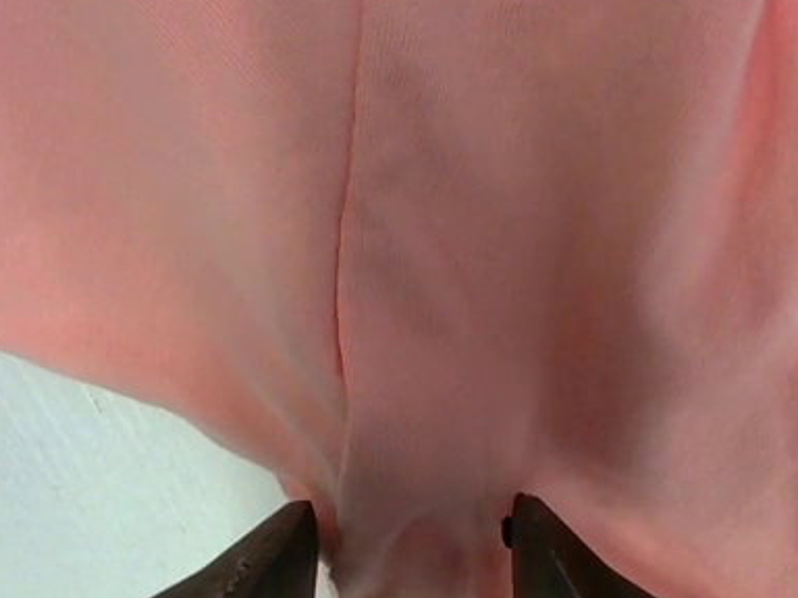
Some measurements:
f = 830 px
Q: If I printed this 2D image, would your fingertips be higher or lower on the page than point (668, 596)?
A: higher
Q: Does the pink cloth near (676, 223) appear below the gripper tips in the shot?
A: no
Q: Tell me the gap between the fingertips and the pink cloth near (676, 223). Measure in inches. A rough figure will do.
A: 3
